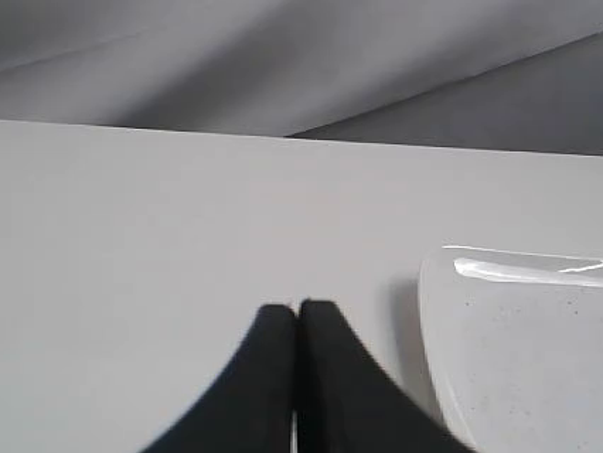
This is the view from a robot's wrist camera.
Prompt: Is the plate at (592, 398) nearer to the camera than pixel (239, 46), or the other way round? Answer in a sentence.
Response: I'd say the plate at (592, 398).

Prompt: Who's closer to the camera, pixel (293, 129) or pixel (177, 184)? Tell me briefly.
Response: Pixel (177, 184), by the look of it.

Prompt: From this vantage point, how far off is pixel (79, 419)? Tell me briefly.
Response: Somewhere near 363 mm.

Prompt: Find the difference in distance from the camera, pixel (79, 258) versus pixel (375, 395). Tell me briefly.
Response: by 396 mm

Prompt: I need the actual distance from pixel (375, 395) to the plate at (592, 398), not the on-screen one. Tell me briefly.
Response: About 353 mm.

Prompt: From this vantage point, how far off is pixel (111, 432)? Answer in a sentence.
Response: The depth is 357 mm.

